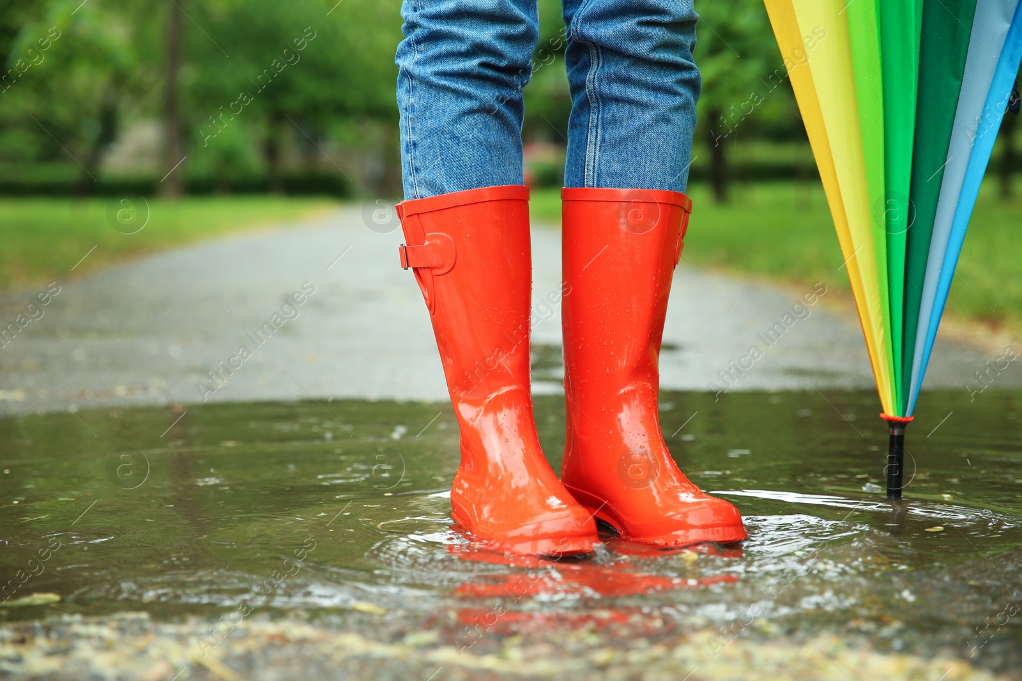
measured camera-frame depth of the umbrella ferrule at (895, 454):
6 ft
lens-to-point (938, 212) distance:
6 ft
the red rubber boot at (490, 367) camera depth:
5 ft
